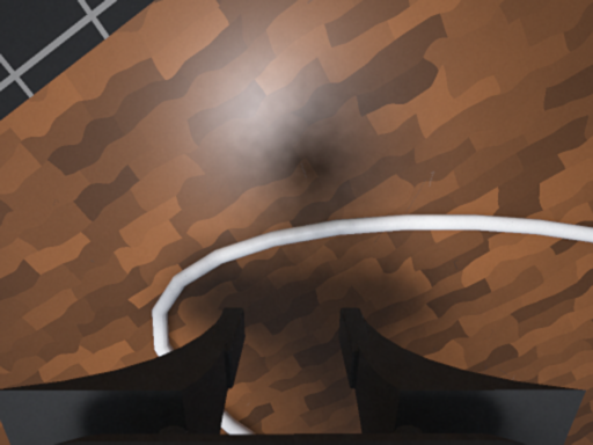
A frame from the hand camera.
Operator: Need depth of the spot at pixel (579, 106) from the camera. In cm, please.
Robot: 10.6 cm
Operator: Need depth of the spot at pixel (234, 210) from the camera. In cm, please.
Robot: 11.4 cm
Operator: Need depth of the spot at pixel (466, 175) from the camera. In cm, please.
Robot: 11.3 cm
Operator: Need depth of the spot at pixel (90, 297) from the camera. In cm, please.
Robot: 12.4 cm
Operator: Need depth of the spot at pixel (558, 85) from the camera. In cm, please.
Robot: 10.4 cm
Operator: Need depth of the spot at pixel (432, 74) from the camera. In cm, please.
Robot: 10.2 cm
Operator: How much distance lies between the spot at pixel (558, 85) and the spot at pixel (90, 297), point to point, in cm?
Robot: 21.5 cm
Operator: Depth to the spot at pixel (104, 214), please. In cm, please.
Robot: 11.3 cm
